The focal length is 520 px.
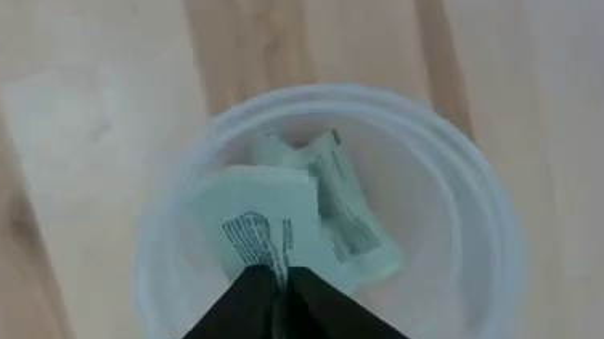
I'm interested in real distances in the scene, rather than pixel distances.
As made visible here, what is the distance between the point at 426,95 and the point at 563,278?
103 mm

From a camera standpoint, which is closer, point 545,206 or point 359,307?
point 359,307

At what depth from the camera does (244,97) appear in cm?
21.8

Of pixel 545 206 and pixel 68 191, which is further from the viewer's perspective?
pixel 545 206

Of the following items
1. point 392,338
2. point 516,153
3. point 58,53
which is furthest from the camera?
point 516,153

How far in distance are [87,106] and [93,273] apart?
7.5 cm

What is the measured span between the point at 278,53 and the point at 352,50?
0.030m

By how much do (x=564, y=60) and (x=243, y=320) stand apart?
202 millimetres

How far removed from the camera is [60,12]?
0.207 meters

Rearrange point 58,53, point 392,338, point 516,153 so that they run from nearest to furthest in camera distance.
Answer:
point 392,338, point 58,53, point 516,153

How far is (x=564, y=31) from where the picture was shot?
0.749 ft

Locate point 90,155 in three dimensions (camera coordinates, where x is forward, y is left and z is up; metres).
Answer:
(0.216, 0.091, 0.006)

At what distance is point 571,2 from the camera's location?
22.7 cm

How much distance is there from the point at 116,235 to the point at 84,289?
1.20 inches

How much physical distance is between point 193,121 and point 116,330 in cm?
10.3

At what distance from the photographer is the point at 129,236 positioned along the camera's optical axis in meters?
0.222

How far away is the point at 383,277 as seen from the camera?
0.235m

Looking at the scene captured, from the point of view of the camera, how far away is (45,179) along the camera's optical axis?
21.5cm

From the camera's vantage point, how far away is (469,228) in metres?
0.241

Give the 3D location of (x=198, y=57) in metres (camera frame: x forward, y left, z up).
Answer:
(0.215, 0.043, 0.046)

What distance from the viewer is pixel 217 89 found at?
0.217m

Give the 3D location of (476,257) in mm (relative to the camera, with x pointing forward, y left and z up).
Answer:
(244, -77, -40)

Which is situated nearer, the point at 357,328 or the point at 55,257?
the point at 357,328
